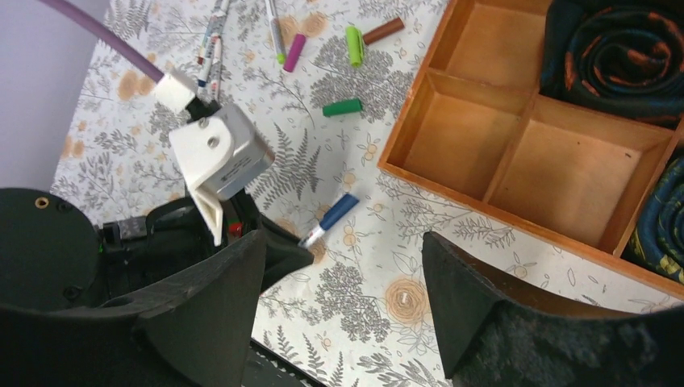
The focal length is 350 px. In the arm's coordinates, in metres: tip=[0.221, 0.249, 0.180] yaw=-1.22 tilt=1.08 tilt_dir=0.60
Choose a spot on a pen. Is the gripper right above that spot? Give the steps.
Pen: at (348, 201)
Where the gripper would land: (430, 243)
Gap right in the image ≈ -0.065 m
Gap up in the image ≈ 0.037 m
Image right, in the arm's axes = (cos(yaw), sin(yaw)) = (cos(-1.22), sin(-1.22)) = (0.344, -0.939)
Image up, in the arm's axes = (-sin(yaw), cos(yaw)) = (0.939, 0.344)
Move = gap right × image right + gap up × image up = -0.065 × (0.344, -0.939) + 0.037 × (0.939, 0.344) = (0.012, 0.074) m
Goal = tip + move = (0.221, 0.249) + (0.012, 0.074) = (0.233, 0.323) m
Length of the move = √(0.012² + 0.074²) = 0.075 m
Lined up (within 0.02 m)? 0.075 ≥ 0.02, so no
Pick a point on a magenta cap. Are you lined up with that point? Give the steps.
Magenta cap: at (298, 44)
Where the gripper would land: (430, 243)
Gap right in the image ≈ -0.137 m
Gap up in the image ≈ 0.220 m
Image right, in the arm's axes = (cos(yaw), sin(yaw)) = (cos(-1.22), sin(-1.22)) = (0.344, -0.939)
Image up, in the arm's axes = (-sin(yaw), cos(yaw)) = (0.939, 0.344)
Move = gap right × image right + gap up × image up = -0.137 × (0.344, -0.939) + 0.220 × (0.939, 0.344) = (0.159, 0.204) m
Goal = tip + move = (0.221, 0.249) + (0.159, 0.204) = (0.380, 0.453) m
Length of the move = √(0.159² + 0.204²) = 0.259 m
Lined up (within 0.02 m)? 0.259 ≥ 0.02, so no
